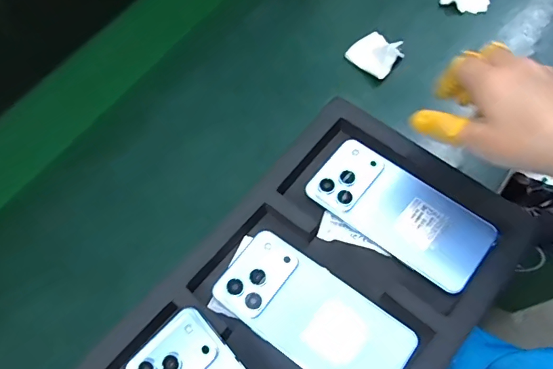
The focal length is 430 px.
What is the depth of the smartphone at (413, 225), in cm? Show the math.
Edges: (323, 164), (478, 266)
Real size across the line of sight ≈ 17.0 cm
Size in pixels = √((478 - 323)² + (266 - 164)²) = 186 px
Depth = focal length × real size / size in pixels = 430 × 17.0 / 186 = 39.3 cm
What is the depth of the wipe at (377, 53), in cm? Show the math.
Edges: (402, 40), (372, 76)
Real size across the line of sight ≈ 5.1 cm
Size in pixels = √((402 - 372)² + (76 - 40)²) = 47 px
Depth = focal length × real size / size in pixels = 430 × 5.1 / 47 = 46.7 cm
